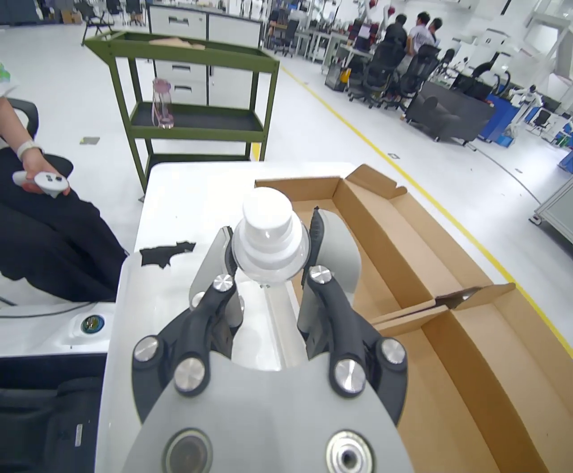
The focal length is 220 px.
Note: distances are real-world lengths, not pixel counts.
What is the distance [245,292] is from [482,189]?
277.1 centimetres

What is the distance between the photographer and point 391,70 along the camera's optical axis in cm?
316.2

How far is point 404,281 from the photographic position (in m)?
0.36

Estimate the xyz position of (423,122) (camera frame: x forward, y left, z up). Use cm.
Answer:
(291.0, -203.2, 148.9)

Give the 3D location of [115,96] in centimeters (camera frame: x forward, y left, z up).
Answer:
(203.1, 164.3, 130.8)

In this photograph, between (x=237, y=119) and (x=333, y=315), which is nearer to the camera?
(x=333, y=315)

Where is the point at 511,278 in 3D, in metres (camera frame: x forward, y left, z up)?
(1.283, -1.517, -0.331)

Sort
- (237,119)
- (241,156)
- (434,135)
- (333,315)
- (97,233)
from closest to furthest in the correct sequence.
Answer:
(333,315), (97,233), (237,119), (241,156), (434,135)

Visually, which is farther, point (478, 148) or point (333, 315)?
point (478, 148)

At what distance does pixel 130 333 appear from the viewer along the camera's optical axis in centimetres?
28.1

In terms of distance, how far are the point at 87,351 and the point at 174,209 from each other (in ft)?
1.19

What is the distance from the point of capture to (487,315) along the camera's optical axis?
1.143 feet

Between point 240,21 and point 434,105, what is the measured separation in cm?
276.3

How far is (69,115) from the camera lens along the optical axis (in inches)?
65.54

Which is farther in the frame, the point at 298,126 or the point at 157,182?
the point at 298,126

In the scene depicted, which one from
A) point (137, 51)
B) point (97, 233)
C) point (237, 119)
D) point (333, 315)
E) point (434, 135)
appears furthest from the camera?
point (434, 135)

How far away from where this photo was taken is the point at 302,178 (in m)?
0.48

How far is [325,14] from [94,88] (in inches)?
180.61

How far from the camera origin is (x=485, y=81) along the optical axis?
242.9 centimetres

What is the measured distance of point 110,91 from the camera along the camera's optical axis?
209.9cm

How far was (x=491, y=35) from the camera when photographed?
2.15 meters

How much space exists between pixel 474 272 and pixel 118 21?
6395mm

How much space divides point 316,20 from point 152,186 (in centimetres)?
565.5
